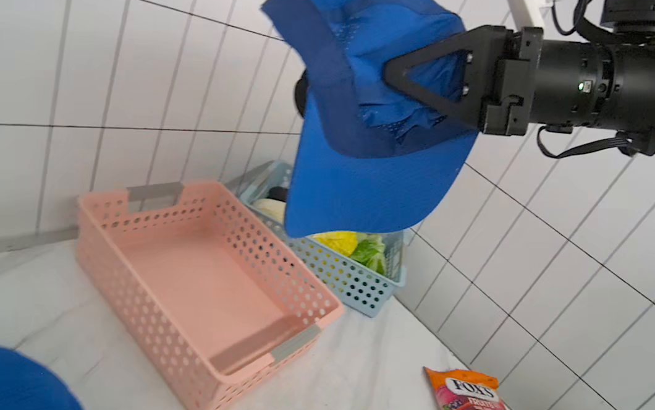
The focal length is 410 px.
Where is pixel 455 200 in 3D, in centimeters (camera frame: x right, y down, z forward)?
(23.6, -0.8, 74.3)

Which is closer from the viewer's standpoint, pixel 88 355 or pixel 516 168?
pixel 88 355

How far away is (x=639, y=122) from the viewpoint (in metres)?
0.254

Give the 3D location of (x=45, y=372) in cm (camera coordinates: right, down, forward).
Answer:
(-22.2, 12.5, 34.4)

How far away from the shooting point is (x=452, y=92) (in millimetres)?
283

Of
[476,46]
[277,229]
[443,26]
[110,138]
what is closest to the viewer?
[476,46]

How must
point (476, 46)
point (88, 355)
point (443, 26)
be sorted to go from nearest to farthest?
point (476, 46)
point (443, 26)
point (88, 355)

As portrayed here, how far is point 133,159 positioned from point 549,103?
0.551 meters

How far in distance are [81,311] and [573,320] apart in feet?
2.261

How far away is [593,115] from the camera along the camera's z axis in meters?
0.255

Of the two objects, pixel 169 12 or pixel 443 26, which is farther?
pixel 169 12

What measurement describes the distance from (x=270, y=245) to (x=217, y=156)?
0.222 m

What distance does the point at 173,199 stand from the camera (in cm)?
61.5

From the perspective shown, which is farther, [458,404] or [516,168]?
[516,168]

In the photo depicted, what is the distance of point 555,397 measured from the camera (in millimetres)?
673

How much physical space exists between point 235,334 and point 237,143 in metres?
0.341

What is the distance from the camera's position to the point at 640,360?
0.592 meters

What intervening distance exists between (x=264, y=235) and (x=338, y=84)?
36.7 centimetres

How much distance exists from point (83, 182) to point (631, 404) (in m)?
0.847

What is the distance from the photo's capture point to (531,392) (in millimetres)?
698

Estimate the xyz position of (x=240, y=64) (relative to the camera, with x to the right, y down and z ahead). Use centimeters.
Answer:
(-13.2, -20.5, 66.0)

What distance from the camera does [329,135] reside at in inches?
11.72

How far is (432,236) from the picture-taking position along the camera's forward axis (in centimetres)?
77.9
